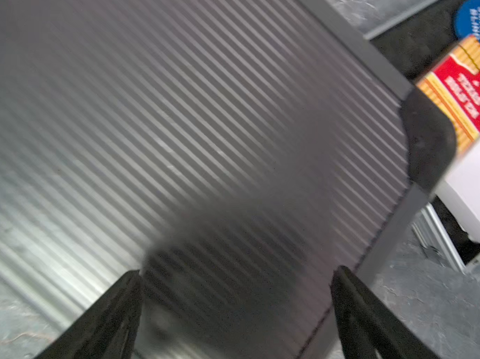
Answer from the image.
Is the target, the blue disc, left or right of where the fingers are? Right.
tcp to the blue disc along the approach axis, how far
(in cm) ~20.2cm.
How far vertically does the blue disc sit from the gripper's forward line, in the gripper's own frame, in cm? Up by 9.7cm.
